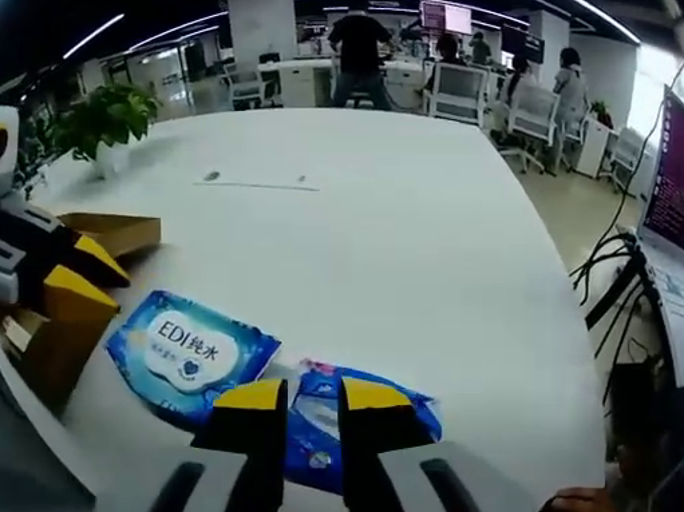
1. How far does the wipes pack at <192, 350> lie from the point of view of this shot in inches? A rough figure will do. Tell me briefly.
It's roughly 9 in from the lens.
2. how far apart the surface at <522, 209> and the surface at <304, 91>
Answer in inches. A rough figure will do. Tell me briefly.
The distance is about 117 in.
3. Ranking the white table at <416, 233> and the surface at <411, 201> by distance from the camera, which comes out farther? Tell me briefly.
The surface at <411, 201>, by depth.
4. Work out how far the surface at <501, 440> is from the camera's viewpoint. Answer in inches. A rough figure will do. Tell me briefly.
Roughly 8 in from the viewpoint.
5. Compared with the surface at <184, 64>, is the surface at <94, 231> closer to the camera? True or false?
True
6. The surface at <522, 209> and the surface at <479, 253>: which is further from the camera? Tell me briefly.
My answer is the surface at <522, 209>.
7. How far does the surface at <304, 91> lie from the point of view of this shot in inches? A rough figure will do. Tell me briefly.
Roughly 109 in from the viewpoint.
